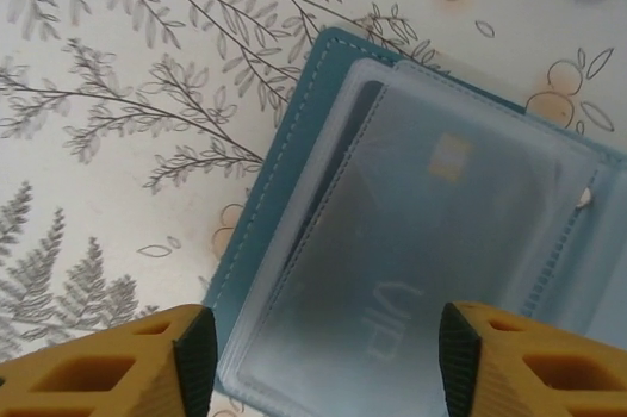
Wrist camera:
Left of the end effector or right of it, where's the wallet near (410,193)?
right
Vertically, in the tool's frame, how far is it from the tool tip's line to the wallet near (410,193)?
up by 0.9 cm
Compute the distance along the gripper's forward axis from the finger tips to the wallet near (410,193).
3.6 cm
